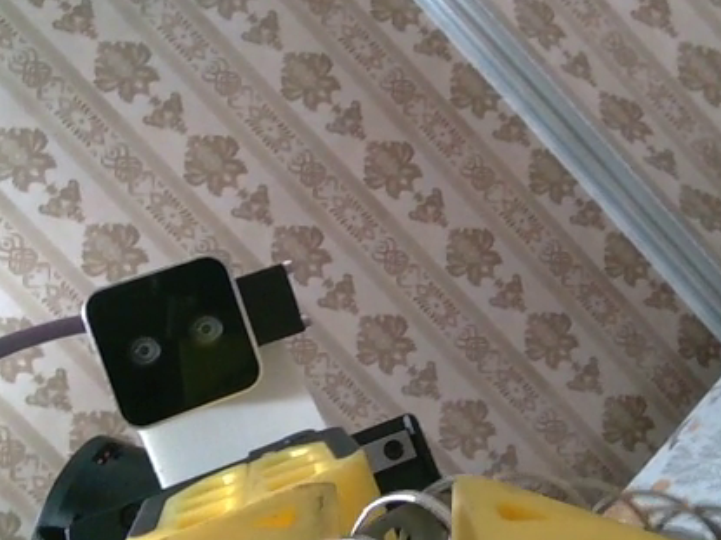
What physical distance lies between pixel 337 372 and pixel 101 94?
0.391 metres

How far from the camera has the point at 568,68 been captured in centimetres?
71.8

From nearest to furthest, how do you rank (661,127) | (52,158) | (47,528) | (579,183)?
(47,528) → (661,127) → (52,158) → (579,183)

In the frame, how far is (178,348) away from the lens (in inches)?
7.67

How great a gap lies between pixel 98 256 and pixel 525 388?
0.494 m

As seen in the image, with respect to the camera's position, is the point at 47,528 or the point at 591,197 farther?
the point at 591,197

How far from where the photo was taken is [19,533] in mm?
701

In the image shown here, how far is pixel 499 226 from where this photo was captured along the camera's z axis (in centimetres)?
78.3

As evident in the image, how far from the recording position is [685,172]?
698 mm

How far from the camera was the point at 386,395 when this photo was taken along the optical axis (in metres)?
0.759

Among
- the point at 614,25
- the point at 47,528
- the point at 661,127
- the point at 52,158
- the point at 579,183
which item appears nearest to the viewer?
the point at 47,528

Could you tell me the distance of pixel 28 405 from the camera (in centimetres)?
70.6

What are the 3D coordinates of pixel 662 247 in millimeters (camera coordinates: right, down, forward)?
(358, -27, 786)

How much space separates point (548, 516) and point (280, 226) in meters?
0.686

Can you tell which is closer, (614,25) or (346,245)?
(614,25)

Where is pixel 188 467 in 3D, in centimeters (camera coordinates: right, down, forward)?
(-5.0, 5.8, 20.2)

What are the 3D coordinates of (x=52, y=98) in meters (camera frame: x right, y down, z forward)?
(-0.322, -0.181, 0.717)

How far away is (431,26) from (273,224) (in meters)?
0.295

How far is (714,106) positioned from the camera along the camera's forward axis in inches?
23.34

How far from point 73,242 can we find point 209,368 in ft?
1.914

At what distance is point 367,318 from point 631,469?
1.199 ft

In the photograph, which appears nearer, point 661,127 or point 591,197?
point 661,127

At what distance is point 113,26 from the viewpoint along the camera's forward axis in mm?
728
